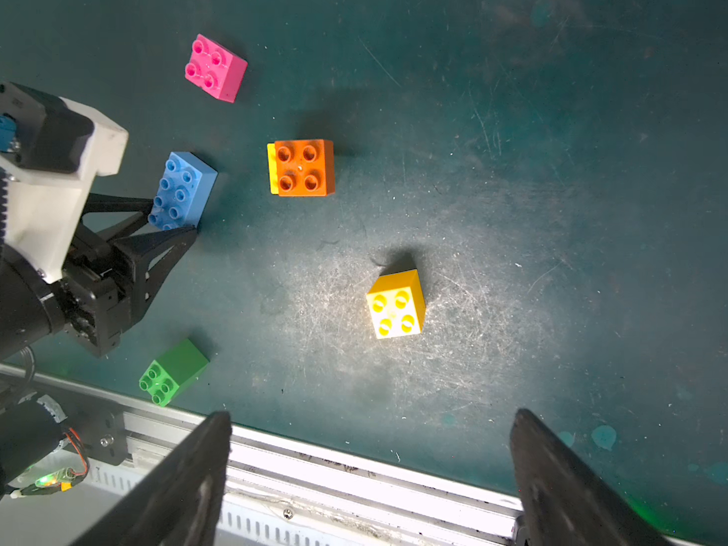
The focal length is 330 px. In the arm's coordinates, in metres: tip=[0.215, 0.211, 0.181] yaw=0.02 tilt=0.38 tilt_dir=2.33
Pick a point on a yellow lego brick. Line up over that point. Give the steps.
Yellow lego brick: pixel (395, 296)
Spot straight below the gripper: (419, 276)
Error right in the picture ~ -0.013 m
Error up in the picture ~ -0.007 m
Picture right, in the arm's axes = (cos(yaw), sin(yaw)) = (cos(0.02), sin(0.02)) = (1.000, 0.020)
Picture up, in the arm's axes = (-sin(yaw), cos(yaw)) = (-0.020, 1.000)
Move = error right * picture right + error up * picture up = -0.013 * (1.000, 0.020) + (-0.007) * (-0.020, 1.000) = (-0.013, -0.007) m
New position = tip + move = (0.215, 0.211) + (-0.013, -0.007) = (0.202, 0.204) m
Distance to move = sqrt((-0.013)**2 + (-0.007)**2) = 0.015 m
Lined up before moving (within 0.02 m)? 0.015 < 0.02, so yes
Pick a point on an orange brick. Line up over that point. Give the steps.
Orange brick: pixel (302, 164)
Spot straight below the gripper: (419, 276)
Error right in the picture ~ -0.069 m
Error up in the picture ~ 0.073 m
Picture right, in the arm's axes = (cos(yaw), sin(yaw)) = (cos(0.02), sin(0.02)) = (1.000, 0.020)
Picture up, in the arm's axes = (-sin(yaw), cos(yaw)) = (-0.020, 1.000)
Move = error right * picture right + error up * picture up = -0.069 * (1.000, 0.020) + 0.073 * (-0.020, 1.000) = (-0.070, 0.072) m
New position = tip + move = (0.215, 0.211) + (-0.070, 0.072) = (0.145, 0.283) m
Distance to move = sqrt((-0.070)**2 + 0.072**2) = 0.100 m
Lined up before moving (within 0.02 m)? 0.100 >= 0.02, so no
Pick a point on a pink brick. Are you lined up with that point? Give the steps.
Pink brick: pixel (213, 68)
Spot straight below the gripper: (419, 276)
Error right in the picture ~ -0.156 m
Error up in the picture ~ 0.139 m
Picture right, in the arm's axes = (cos(yaw), sin(yaw)) = (cos(0.02), sin(0.02)) = (1.000, 0.020)
Picture up, in the arm's axes = (-sin(yaw), cos(yaw)) = (-0.020, 1.000)
Move = error right * picture right + error up * picture up = -0.156 * (1.000, 0.020) + 0.139 * (-0.020, 1.000) = (-0.159, 0.136) m
New position = tip + move = (0.215, 0.211) + (-0.159, 0.136) = (0.056, 0.347) m
Distance to move = sqrt((-0.159)**2 + 0.136**2) = 0.209 m
Lined up (within 0.02 m)? 0.209 >= 0.02, so no
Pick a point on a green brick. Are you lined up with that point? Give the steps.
Green brick: pixel (180, 364)
Spot straight below the gripper: (419, 276)
Error right in the picture ~ -0.214 m
Error up in the picture ~ -0.094 m
Picture right, in the arm's axes = (cos(yaw), sin(yaw)) = (cos(0.02), sin(0.02)) = (1.000, 0.020)
Picture up, in the arm's axes = (-sin(yaw), cos(yaw)) = (-0.020, 1.000)
Move = error right * picture right + error up * picture up = -0.214 * (1.000, 0.020) + (-0.094) * (-0.020, 1.000) = (-0.212, -0.098) m
New position = tip + move = (0.215, 0.211) + (-0.212, -0.098) = (0.003, 0.113) m
Distance to move = sqrt((-0.212)**2 + (-0.098)**2) = 0.234 m
Lined up (within 0.02 m)? 0.234 >= 0.02, so no
